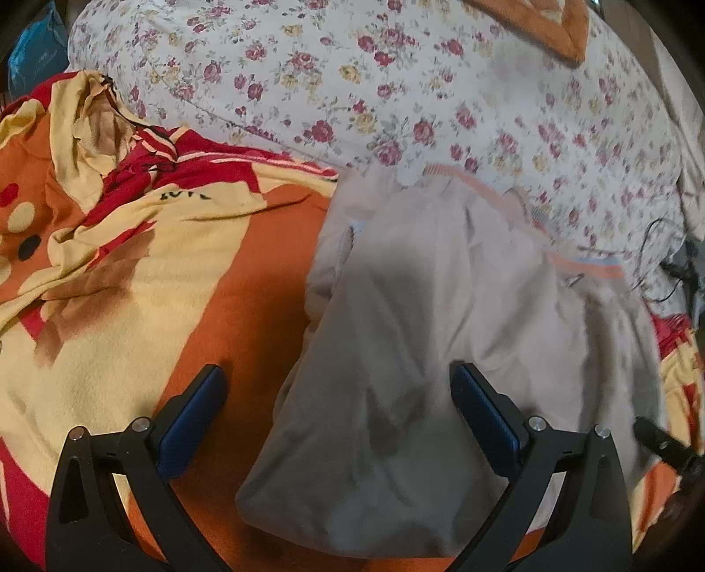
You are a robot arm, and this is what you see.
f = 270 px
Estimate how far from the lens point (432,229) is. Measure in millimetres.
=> It's roughly 128 mm from the lens.
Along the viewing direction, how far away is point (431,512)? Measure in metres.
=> That's 0.07 m.
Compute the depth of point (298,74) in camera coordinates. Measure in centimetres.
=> 23 cm from the camera.
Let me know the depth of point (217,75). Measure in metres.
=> Somewhere near 0.23 m.
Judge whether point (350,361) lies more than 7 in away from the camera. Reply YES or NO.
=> NO
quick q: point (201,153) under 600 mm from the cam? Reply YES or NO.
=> YES
